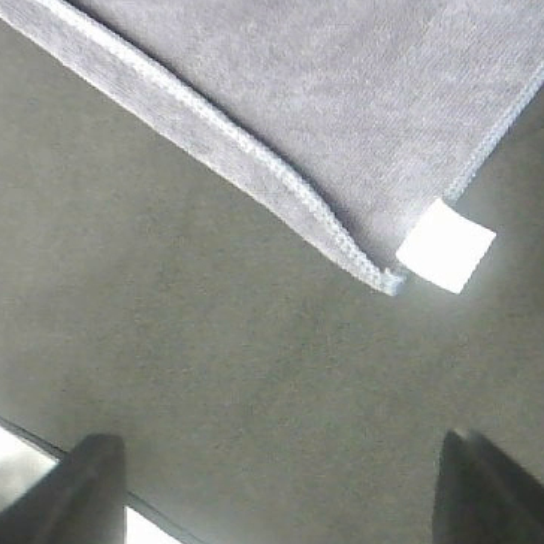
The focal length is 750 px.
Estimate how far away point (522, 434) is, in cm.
28.4
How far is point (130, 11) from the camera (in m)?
0.272
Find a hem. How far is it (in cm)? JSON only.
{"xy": [266, 168], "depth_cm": 27.3}
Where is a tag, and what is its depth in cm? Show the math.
Position in the image: (446, 247)
Opposite edges: (413, 227), (475, 266)
Span in pixels = √((475 - 413)² + (266 - 227)²) = 73 px
Real span ≈ 2.6 cm
Distance = focal length × real span / span in pixels = 750 × 2.6 / 73 = 26.7 cm
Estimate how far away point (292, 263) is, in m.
0.286
